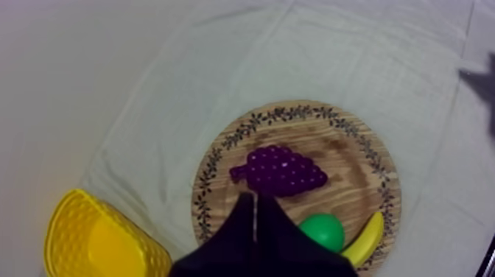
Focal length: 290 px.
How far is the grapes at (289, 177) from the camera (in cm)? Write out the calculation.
Actual span ≈ 10.9 cm
Opposite edges: (246, 158), (315, 188)
Apparent span = √((315 - 246)² + (188 - 158)²) = 75 px
Depth = focal length × actual span / apparent span = 290 × 10.9 / 75 = 42.1 cm
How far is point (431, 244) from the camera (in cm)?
34.7
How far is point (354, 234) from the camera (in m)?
0.383
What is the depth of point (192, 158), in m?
0.485
